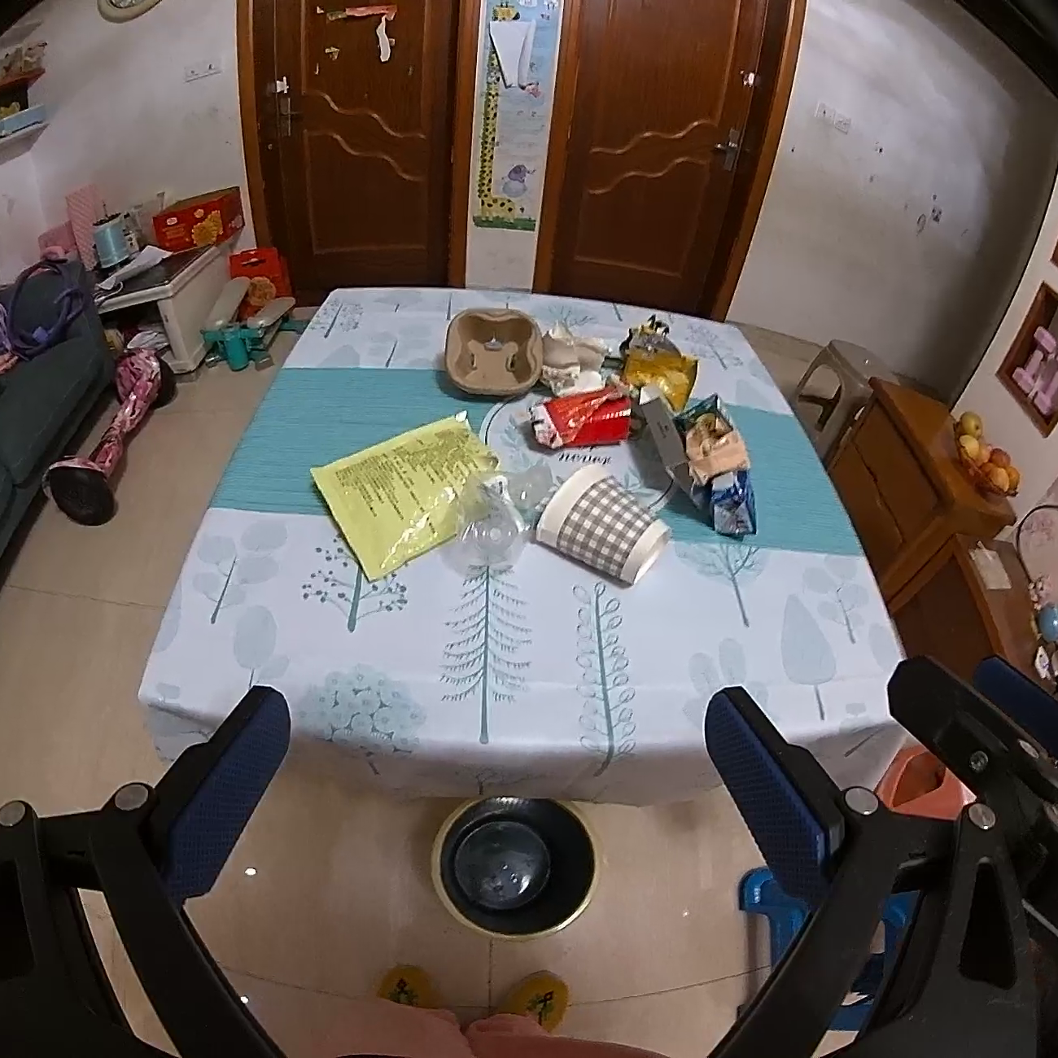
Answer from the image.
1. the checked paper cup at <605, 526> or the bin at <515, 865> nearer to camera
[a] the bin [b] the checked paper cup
b
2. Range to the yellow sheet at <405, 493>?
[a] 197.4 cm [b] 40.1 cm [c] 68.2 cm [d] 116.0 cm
b
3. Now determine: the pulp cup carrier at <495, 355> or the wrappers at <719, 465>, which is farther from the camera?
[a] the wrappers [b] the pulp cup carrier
b
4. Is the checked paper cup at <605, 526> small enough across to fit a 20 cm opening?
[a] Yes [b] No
a
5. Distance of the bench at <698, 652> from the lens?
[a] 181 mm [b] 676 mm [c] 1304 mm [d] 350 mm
d
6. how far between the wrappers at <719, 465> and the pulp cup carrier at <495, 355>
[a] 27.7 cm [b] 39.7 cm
a
